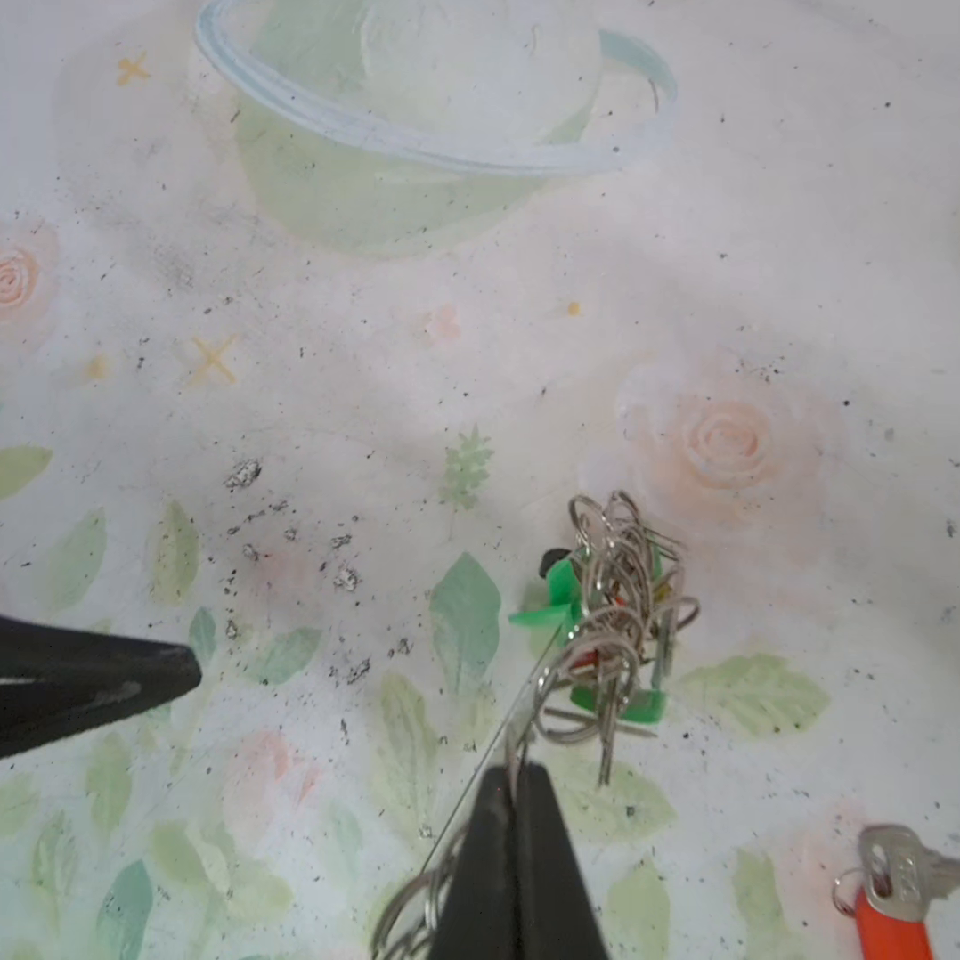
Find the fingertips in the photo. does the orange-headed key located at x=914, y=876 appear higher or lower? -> lower
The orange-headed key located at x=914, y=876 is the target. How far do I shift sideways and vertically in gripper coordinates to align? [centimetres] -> 14.1 centimetres right, then 12.7 centimetres down
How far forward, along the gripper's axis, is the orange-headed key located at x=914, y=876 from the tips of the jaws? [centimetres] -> 6.1 centimetres
